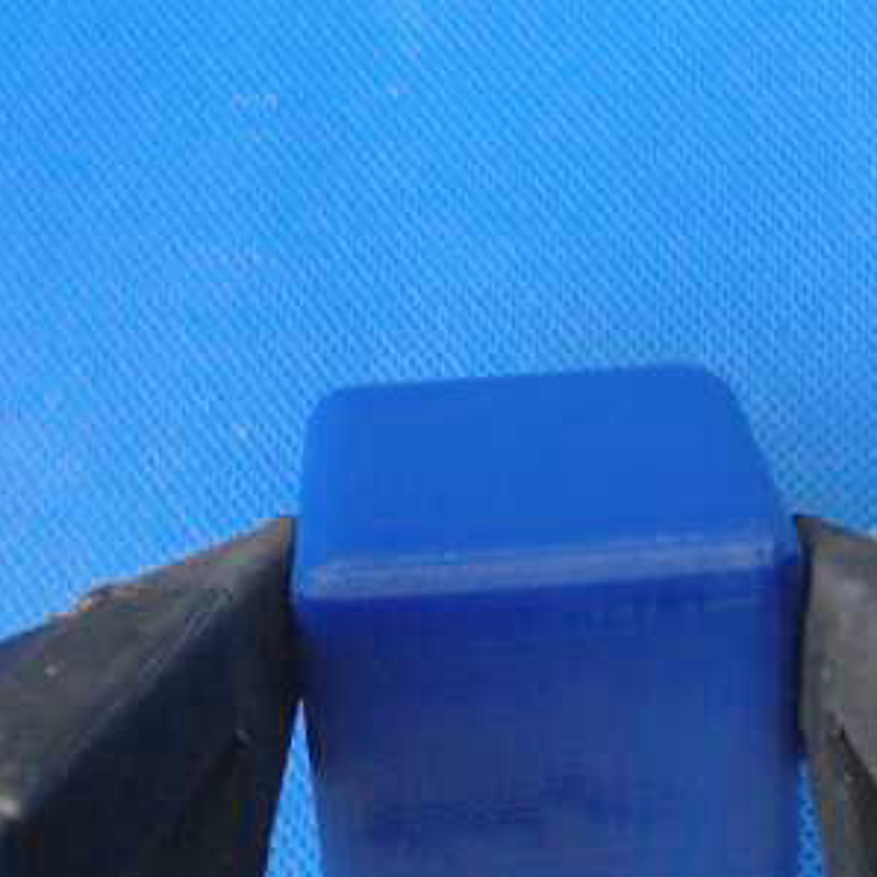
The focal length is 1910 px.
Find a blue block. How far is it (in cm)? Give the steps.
Position in the image: (551, 566)
Opposite edges: (308, 676), (791, 630)
Span in pixels = sqrt((791 - 308)^2 + (676 - 630)^2) = 485 px
Actual span: about 3.5 cm
Depth = focal length * actual span / span in pixels = 1910 * 3.5 / 485 = 13.8 cm
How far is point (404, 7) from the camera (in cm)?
22.3
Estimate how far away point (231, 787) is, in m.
0.134
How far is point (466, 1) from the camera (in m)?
0.223
